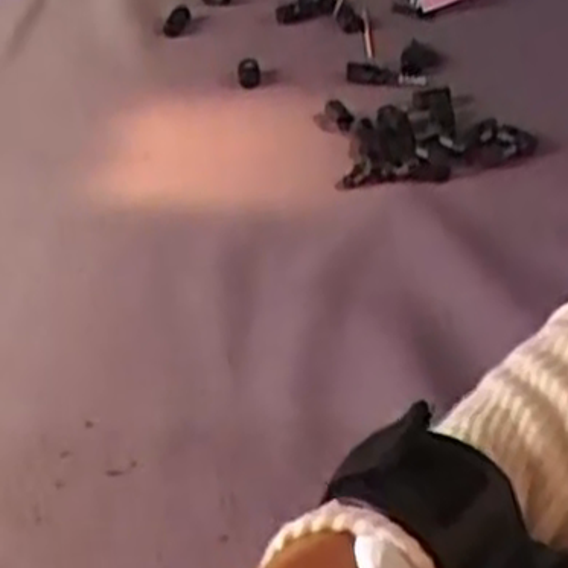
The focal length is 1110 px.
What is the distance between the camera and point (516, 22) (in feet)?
2.39

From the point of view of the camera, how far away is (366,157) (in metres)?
0.63

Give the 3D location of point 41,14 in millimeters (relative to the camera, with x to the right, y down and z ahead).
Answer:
(-174, -194, 793)

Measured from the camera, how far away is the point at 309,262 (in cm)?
56.4

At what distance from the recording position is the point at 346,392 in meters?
0.51

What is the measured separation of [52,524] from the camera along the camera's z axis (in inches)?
17.86

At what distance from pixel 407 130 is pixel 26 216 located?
0.22m

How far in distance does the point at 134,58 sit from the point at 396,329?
32.0 centimetres

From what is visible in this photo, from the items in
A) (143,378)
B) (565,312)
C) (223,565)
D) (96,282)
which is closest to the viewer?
(565,312)

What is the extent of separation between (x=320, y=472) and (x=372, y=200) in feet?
0.56

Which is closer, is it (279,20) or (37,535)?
(37,535)

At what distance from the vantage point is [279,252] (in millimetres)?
576

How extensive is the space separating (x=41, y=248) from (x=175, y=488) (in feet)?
0.56

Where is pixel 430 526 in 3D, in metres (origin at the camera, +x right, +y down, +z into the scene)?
(0.035, 0.057, 0.266)

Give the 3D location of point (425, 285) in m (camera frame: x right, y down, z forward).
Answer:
(0.070, 0.001, 0.551)

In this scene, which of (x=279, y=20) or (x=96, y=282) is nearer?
(x=96, y=282)

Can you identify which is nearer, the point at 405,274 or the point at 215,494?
the point at 215,494

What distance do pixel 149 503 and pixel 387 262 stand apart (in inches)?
6.90

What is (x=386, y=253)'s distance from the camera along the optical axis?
562 mm

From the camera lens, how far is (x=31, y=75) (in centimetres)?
72.6

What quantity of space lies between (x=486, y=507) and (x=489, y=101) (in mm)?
424

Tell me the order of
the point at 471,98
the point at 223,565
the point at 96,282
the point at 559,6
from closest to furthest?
the point at 223,565
the point at 96,282
the point at 471,98
the point at 559,6

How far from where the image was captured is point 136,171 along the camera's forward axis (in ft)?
2.11
